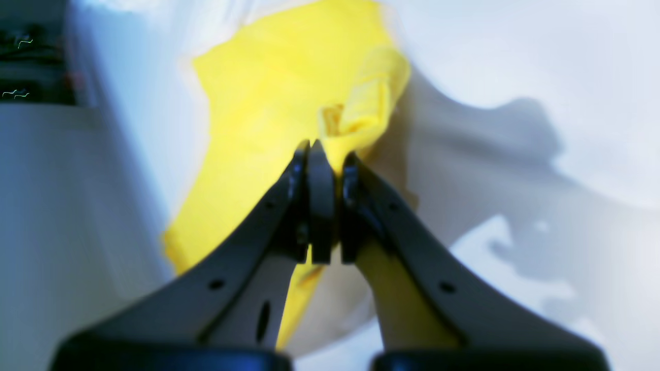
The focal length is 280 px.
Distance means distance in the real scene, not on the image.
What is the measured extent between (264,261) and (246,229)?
0.012 meters

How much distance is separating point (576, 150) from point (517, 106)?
45 millimetres

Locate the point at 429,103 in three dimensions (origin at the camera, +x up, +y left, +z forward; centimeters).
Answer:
(6.6, -7.9, 22.7)

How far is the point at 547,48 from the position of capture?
0.578 ft

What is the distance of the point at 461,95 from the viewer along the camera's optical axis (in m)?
0.212

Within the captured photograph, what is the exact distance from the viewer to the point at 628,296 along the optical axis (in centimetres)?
17.1

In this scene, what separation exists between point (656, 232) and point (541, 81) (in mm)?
110

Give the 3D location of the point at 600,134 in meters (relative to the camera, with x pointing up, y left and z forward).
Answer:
(0.031, -0.162, 0.168)

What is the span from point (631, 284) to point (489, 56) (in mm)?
169

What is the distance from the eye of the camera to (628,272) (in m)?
0.169

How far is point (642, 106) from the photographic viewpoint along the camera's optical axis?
15.5cm

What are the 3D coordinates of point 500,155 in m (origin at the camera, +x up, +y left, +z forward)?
(0.022, -0.122, 0.203)

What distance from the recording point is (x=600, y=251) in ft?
0.578

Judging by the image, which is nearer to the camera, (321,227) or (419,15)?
(321,227)

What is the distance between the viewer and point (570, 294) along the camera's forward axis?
18.9 centimetres

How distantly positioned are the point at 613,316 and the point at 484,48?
195 millimetres

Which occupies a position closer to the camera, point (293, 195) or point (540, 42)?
point (293, 195)

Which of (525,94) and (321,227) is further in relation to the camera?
(525,94)

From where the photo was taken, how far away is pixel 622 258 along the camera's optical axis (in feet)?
0.557

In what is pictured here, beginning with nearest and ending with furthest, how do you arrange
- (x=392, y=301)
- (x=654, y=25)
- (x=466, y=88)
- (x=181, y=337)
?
(x=181, y=337) → (x=392, y=301) → (x=654, y=25) → (x=466, y=88)

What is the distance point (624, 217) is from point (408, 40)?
0.616 ft

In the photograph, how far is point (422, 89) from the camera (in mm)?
229

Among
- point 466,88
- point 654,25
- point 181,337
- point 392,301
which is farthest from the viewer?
point 466,88
